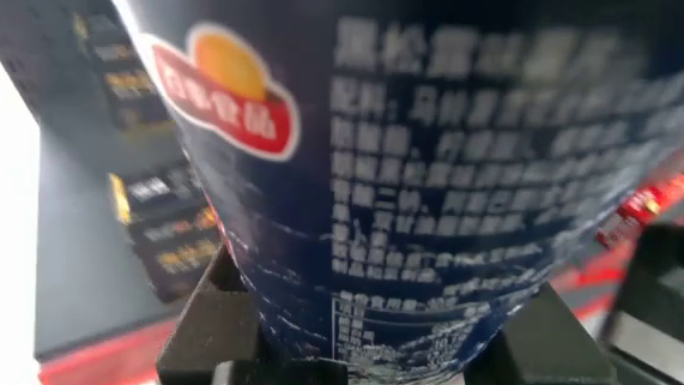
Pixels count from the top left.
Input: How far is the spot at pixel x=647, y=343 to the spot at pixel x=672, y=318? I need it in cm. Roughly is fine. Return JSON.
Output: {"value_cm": 5}
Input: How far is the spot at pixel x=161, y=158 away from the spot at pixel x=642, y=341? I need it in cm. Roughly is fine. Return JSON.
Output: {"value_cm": 61}
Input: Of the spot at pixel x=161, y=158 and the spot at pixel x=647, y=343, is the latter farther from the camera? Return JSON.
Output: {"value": true}
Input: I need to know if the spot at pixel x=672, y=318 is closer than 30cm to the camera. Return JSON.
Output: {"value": false}
